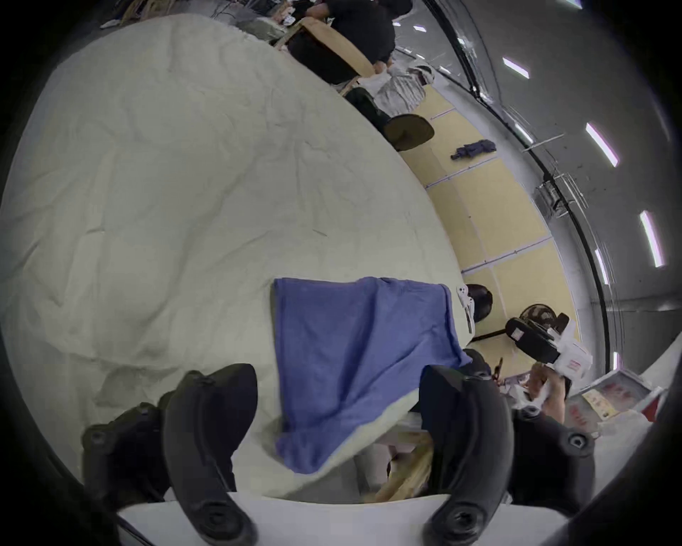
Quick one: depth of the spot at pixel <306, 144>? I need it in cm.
Roughly 29 centimeters.
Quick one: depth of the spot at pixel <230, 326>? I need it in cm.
Roughly 13 centimeters.
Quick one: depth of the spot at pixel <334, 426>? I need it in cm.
Roughly 16 centimeters.
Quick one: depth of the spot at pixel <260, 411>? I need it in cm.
Roughly 12 centimeters.
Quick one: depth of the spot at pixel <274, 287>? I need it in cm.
Roughly 17 centimeters.
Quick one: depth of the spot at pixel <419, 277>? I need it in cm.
Roughly 48 centimeters.
